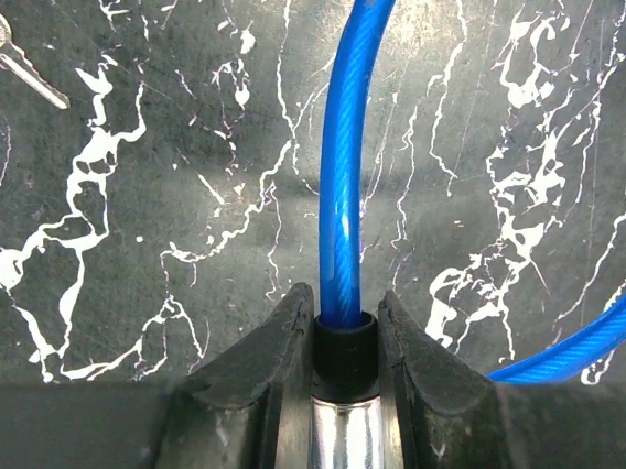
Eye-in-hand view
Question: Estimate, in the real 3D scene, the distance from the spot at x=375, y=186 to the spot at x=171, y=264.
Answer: 10.6 centimeters

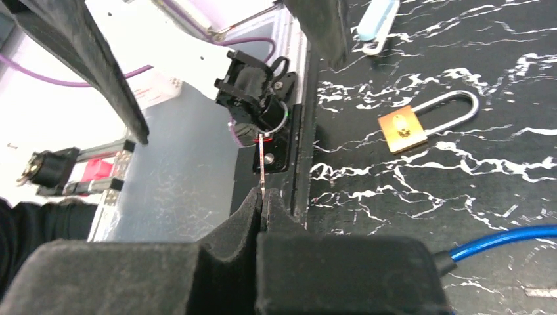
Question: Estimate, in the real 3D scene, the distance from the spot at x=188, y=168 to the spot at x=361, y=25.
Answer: 42.8 centimeters

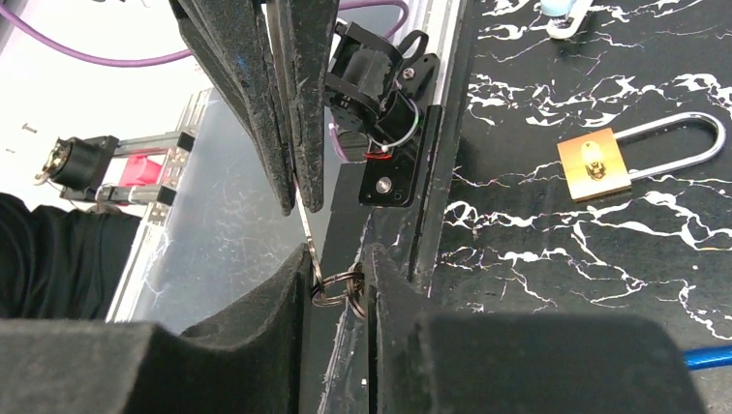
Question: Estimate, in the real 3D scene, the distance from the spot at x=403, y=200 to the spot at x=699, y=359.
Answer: 28.3 centimeters

